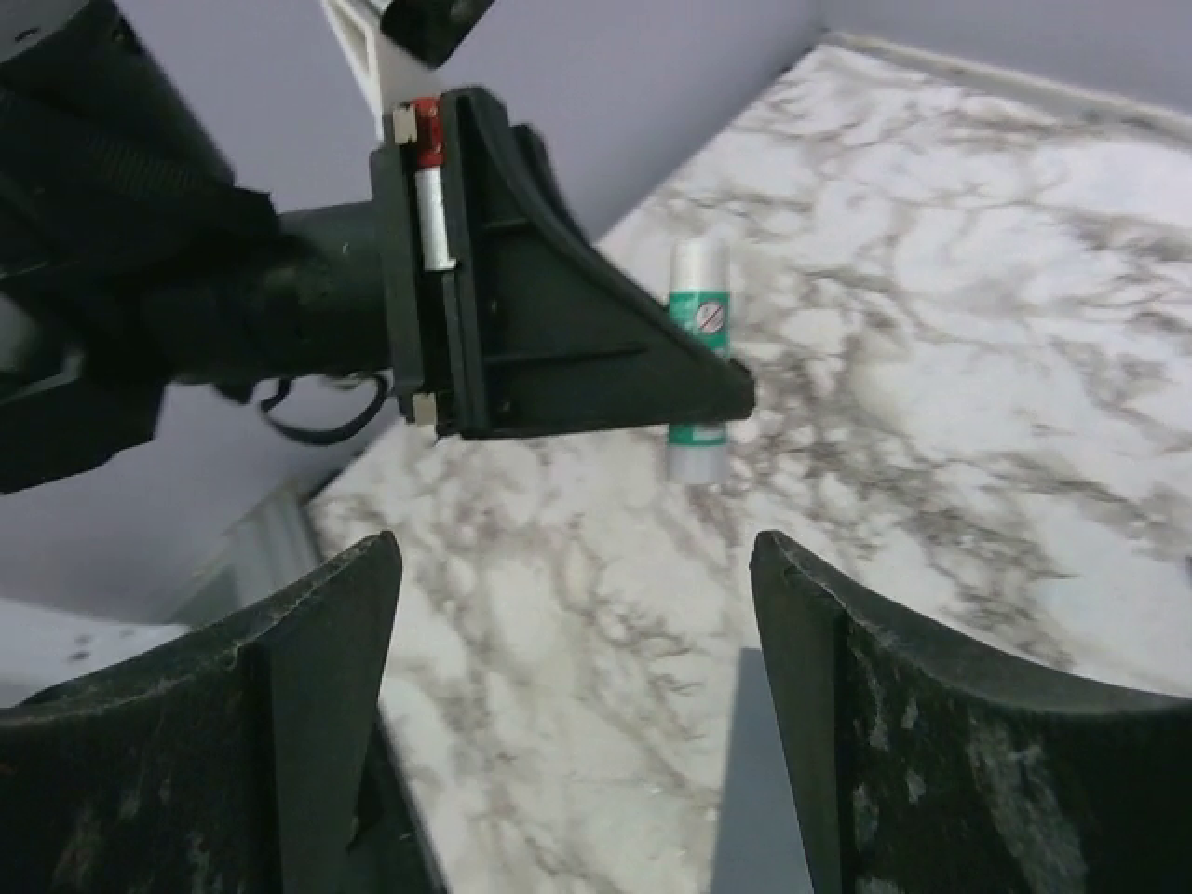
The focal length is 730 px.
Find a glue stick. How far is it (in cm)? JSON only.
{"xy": [697, 447], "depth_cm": 22.7}
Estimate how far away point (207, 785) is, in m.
0.077
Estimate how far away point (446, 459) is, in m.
0.688
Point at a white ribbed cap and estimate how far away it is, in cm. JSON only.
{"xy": [697, 259], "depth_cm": 21.9}
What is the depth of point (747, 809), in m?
0.420
